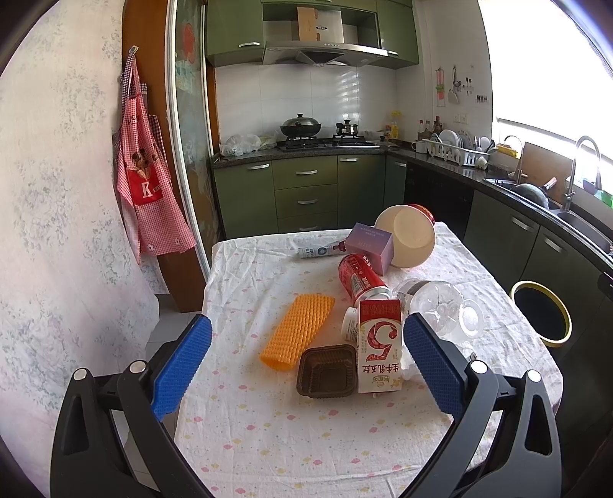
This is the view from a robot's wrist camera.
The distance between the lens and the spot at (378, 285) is 0.33 meters.
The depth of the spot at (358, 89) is 1.77 meters.
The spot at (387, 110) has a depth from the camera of 1.91 meters.
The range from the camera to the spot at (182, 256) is 1.07 meters.
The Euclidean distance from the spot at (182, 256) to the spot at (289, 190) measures 0.88 meters.
